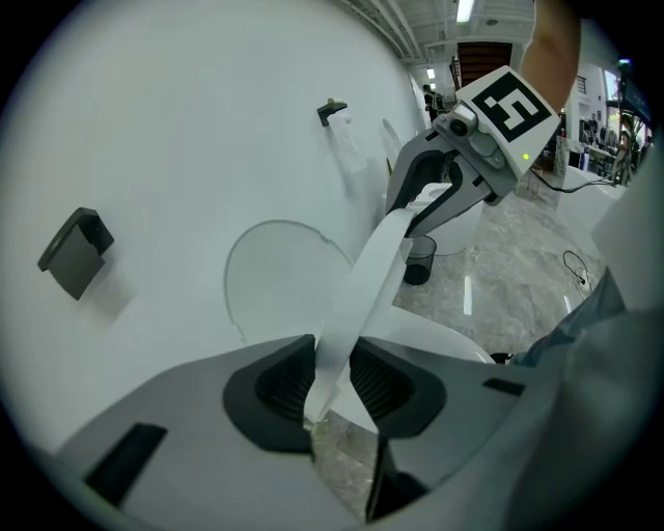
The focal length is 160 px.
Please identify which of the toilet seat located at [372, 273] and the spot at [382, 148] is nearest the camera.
the toilet seat located at [372, 273]
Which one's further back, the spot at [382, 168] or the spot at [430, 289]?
the spot at [382, 168]
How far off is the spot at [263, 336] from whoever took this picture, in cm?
28.4 cm
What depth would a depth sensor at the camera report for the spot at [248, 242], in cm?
26.9 cm
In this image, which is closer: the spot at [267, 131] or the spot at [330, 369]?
the spot at [330, 369]
